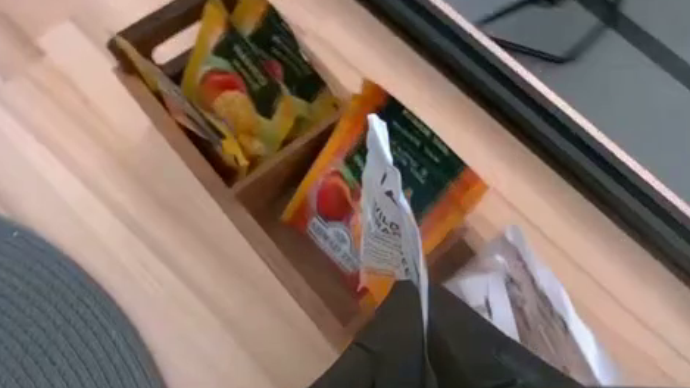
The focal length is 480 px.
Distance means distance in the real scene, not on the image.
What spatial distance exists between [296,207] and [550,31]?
4.293ft

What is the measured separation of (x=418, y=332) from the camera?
7.7cm

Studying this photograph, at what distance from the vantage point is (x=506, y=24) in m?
1.299

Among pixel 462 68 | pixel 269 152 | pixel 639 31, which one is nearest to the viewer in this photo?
pixel 269 152

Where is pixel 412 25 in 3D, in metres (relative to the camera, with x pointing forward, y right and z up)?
(0.283, 0.040, 0.098)

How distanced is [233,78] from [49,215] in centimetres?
12.2

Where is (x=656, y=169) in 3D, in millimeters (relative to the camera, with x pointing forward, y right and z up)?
(1182, 805, 64)

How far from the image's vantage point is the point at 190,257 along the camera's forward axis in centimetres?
24.5

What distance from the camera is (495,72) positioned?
0.273 meters

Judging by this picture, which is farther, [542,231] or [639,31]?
[639,31]

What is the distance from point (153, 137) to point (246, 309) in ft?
0.356

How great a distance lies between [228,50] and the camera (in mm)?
224

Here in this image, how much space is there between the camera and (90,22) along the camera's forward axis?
11.45 inches

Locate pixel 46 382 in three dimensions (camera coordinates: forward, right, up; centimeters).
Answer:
(22.2, -13.8, -8.8)

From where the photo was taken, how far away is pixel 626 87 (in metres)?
1.263

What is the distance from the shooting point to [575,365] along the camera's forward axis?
0.503 feet

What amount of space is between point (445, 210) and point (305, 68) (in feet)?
0.289

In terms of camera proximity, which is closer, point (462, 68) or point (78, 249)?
point (78, 249)

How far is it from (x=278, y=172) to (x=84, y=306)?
0.385 ft

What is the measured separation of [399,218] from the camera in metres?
0.111

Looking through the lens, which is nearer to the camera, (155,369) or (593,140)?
(155,369)

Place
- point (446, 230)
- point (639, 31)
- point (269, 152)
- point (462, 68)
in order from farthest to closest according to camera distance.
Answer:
point (639, 31) → point (462, 68) → point (269, 152) → point (446, 230)

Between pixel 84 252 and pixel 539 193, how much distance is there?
0.242m
